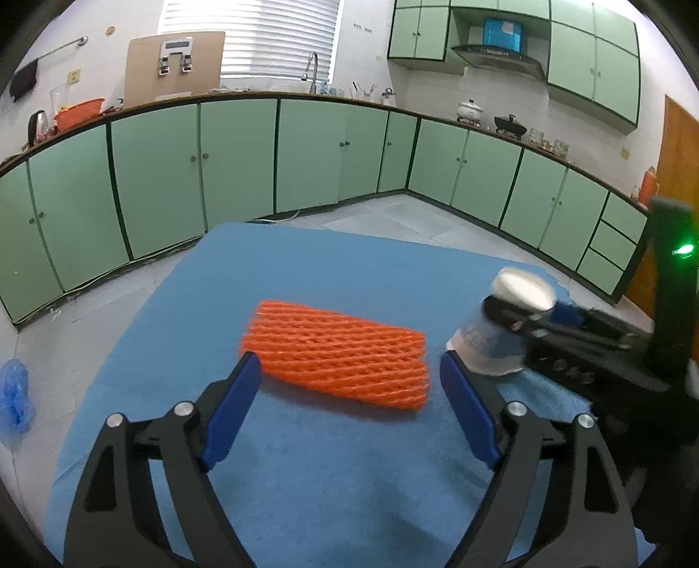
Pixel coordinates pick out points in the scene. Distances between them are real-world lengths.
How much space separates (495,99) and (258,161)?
220.5 centimetres

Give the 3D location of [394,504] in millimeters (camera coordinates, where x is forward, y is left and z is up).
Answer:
(117, -25, -126)

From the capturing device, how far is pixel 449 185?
6.647 feet

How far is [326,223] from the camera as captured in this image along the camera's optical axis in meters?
1.652

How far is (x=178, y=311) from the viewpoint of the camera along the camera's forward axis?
221 millimetres

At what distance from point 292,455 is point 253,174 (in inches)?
55.84

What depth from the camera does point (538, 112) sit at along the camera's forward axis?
1572 millimetres

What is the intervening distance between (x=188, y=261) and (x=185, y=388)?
7.22 inches

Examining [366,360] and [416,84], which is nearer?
[366,360]

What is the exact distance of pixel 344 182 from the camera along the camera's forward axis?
5.776 ft

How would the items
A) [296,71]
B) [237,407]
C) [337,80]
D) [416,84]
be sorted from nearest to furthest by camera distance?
[237,407] → [296,71] → [337,80] → [416,84]

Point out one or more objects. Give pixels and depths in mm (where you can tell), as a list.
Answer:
- orange foam net sleeve (337, 349)
- crumpled blue plastic bag (15, 400)
- cup (502, 337): 159 mm

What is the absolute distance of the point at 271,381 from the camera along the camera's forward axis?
0.180m

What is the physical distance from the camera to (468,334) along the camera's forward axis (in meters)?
0.176

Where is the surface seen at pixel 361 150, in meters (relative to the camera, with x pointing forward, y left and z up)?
(1.701, -0.064, 0.956)

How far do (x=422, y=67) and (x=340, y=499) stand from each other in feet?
10.326

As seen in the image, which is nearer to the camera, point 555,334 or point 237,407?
point 237,407

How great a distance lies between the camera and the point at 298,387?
179mm
